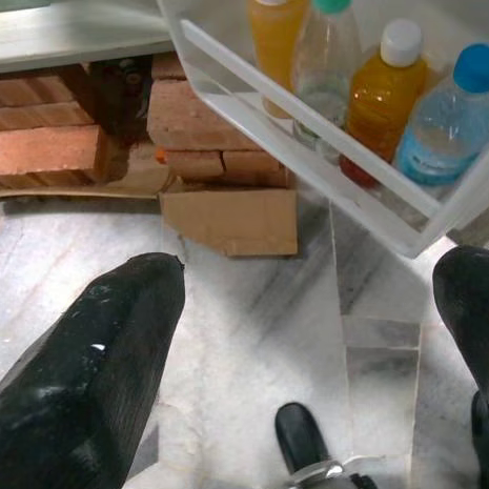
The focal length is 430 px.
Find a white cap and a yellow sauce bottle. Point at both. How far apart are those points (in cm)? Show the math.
White cap: pixel (402, 37), depth ≈ 31.1 cm
Yellow sauce bottle: pixel (276, 18), depth ≈ 36.1 cm
Difference across the image ≈ 10.2 cm
Depth difference = 36.1 - 31.1 = 5.0 cm
Total distance = √(difference across the image² + depth difference²) = √(10.2² + 5.0²) = 11.4 cm
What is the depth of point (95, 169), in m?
0.776
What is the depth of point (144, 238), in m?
0.792
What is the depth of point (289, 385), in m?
0.697
